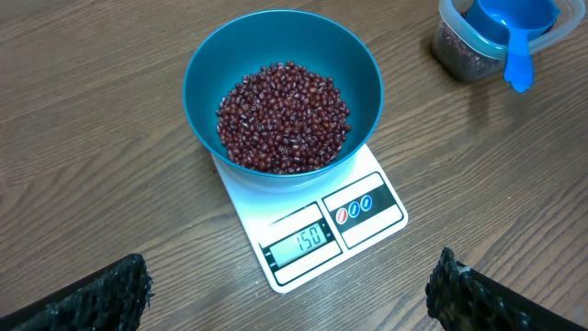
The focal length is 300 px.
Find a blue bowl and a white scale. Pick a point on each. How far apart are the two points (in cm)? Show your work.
Blue bowl: at (270, 37), depth ≈ 29.6 cm
White scale: at (310, 225), depth ≈ 28.9 cm
Offset across the image ≈ 19.0 cm
Depth offset = 29.6 - 28.9 = 0.7 cm
Distance = √(offset across the image² + depth offset²) = √(19.0² + 0.7²) = 19.0 cm
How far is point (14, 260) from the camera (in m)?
0.282
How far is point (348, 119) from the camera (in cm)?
29.9
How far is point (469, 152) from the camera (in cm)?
34.8
